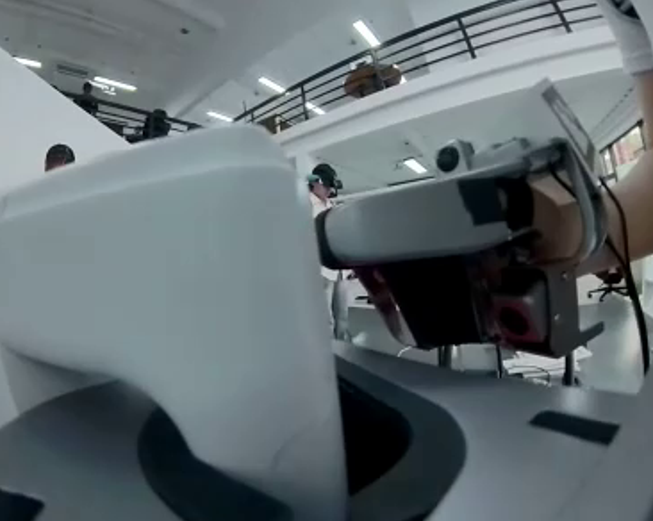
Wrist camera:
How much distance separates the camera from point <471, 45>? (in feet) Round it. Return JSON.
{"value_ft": 8}
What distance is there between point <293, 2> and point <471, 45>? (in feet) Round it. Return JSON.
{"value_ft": 8}
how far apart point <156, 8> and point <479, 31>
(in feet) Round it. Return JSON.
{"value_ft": 15}
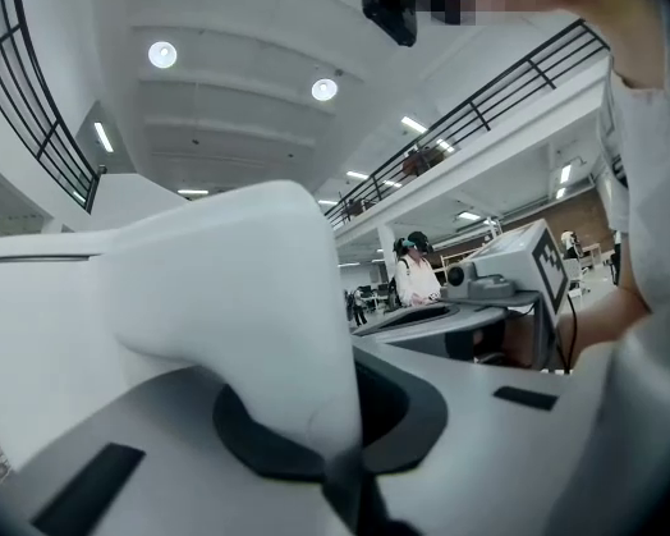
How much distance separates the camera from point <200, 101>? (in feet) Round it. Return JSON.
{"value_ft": 8}
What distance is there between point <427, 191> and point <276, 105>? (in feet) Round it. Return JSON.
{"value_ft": 11}
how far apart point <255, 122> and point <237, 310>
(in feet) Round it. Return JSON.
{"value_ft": 15}
